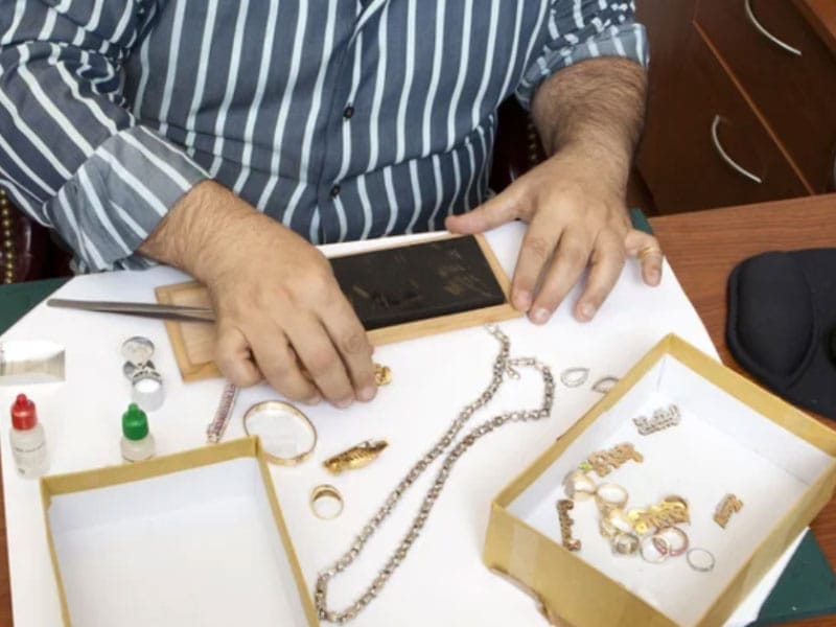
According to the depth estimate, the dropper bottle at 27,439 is 143 cm from the camera.
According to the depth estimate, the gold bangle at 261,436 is 148 cm from the camera.
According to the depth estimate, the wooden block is 159 cm from the camera.
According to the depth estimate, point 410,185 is 188 cm from the camera.
